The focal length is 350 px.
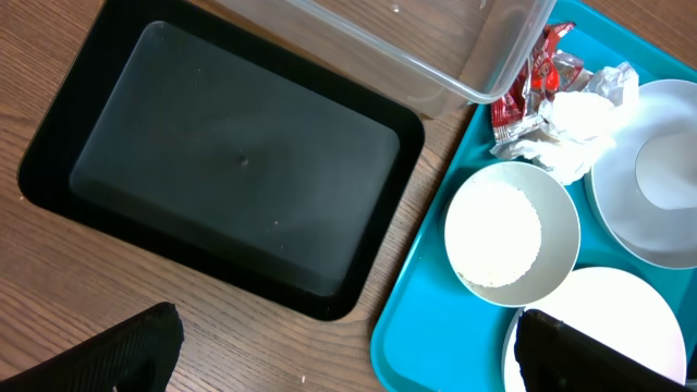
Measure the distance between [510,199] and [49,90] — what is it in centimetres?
41.5

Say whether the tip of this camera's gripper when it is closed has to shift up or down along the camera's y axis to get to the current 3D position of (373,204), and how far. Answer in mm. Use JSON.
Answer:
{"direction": "up", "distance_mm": 28}

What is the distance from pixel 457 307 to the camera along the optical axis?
33.1 centimetres

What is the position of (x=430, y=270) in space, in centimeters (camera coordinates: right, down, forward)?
(7.5, 6.8, 32.9)

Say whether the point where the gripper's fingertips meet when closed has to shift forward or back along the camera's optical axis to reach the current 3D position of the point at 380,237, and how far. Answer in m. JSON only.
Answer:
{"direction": "forward", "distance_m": 0.211}

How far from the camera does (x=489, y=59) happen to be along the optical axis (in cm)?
28.9

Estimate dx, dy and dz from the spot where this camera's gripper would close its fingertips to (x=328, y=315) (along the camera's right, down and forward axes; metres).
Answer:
(-0.018, 0.068, 0.209)

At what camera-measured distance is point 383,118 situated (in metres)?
0.320

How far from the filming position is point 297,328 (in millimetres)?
316

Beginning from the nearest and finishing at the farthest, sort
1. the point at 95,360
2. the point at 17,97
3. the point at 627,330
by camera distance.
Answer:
the point at 95,360, the point at 17,97, the point at 627,330

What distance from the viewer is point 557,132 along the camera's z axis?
306 mm

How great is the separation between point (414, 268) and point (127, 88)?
298 millimetres

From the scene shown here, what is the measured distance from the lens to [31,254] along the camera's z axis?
11.44 inches

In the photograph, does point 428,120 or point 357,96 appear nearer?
point 357,96

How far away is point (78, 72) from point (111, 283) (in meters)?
0.172

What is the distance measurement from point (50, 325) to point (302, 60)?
304mm

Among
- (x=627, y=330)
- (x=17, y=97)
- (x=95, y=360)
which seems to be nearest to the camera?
(x=95, y=360)

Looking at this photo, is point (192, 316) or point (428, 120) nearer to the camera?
point (192, 316)

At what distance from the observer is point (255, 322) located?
0.312 m

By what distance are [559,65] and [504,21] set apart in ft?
0.266

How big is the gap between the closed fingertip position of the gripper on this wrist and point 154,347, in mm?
47

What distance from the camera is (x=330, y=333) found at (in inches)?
12.57

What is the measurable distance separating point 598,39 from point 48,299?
22.28 inches

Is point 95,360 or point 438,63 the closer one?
point 95,360

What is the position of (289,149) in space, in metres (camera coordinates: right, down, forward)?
(-0.054, -0.043, 0.317)

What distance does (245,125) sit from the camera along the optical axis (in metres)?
0.313

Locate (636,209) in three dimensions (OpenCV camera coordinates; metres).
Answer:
(0.291, 0.012, 0.356)
